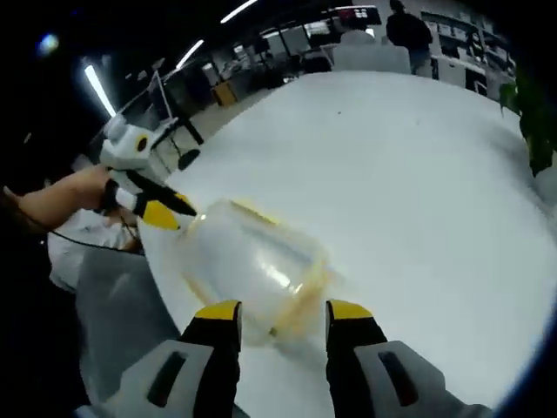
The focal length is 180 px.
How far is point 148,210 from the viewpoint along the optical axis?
0.606 ft

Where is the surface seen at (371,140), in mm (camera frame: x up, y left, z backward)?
(150, -181, -319)

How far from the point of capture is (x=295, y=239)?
252 mm

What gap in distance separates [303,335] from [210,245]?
21.5cm

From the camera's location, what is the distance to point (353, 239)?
220mm

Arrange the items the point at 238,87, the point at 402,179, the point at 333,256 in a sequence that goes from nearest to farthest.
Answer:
the point at 333,256 < the point at 402,179 < the point at 238,87

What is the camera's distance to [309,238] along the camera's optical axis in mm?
245

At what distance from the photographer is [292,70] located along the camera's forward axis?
12.326ft

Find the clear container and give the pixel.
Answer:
(248,262)

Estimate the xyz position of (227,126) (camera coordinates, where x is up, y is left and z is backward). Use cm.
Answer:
(37.1, 22.5, -68.9)

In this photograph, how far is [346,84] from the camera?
0.578m

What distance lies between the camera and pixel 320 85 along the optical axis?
25.98 inches

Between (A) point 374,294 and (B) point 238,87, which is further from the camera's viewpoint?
(B) point 238,87

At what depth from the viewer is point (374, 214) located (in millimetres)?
228

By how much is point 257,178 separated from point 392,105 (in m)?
0.428

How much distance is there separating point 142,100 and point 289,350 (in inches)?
242.31

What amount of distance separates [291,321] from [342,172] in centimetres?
23.9
